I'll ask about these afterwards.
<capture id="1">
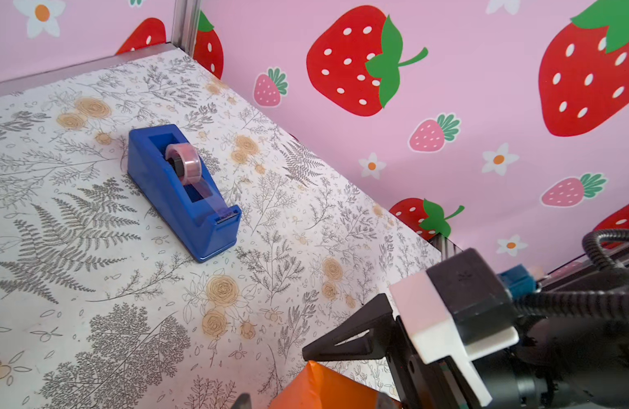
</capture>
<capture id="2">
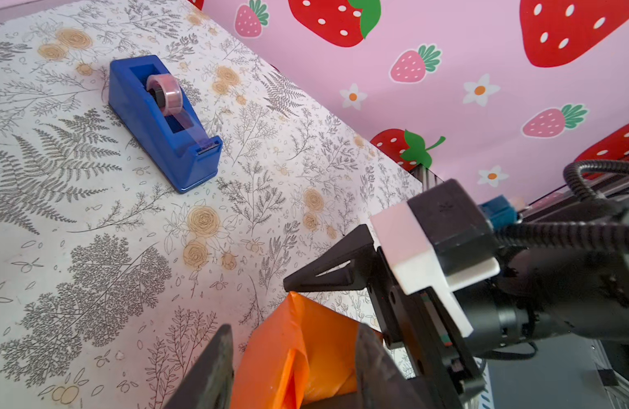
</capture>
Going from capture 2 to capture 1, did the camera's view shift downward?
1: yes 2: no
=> 2: no
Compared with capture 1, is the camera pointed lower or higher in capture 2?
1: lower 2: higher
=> 1: lower
